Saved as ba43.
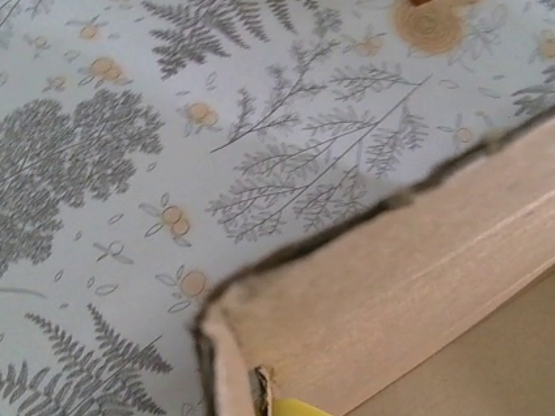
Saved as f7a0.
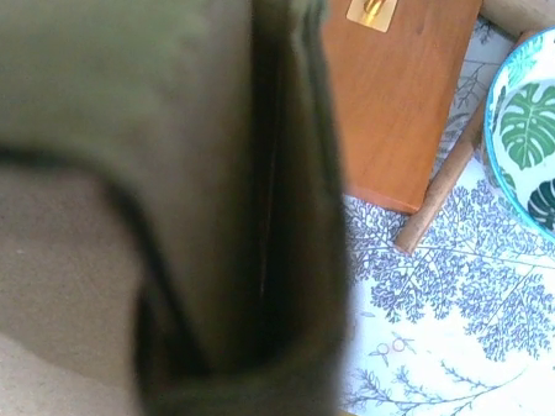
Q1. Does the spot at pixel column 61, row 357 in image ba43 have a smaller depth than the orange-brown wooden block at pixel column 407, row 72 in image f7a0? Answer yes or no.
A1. yes

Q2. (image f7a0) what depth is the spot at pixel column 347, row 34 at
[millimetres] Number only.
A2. 279

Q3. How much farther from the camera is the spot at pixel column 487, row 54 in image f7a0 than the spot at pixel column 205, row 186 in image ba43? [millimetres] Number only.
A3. 41

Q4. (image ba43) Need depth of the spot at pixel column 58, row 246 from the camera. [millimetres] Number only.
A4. 242

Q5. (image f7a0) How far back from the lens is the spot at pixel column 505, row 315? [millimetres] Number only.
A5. 272

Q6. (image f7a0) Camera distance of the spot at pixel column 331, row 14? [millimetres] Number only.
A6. 280

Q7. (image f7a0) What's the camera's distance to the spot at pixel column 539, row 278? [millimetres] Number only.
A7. 280

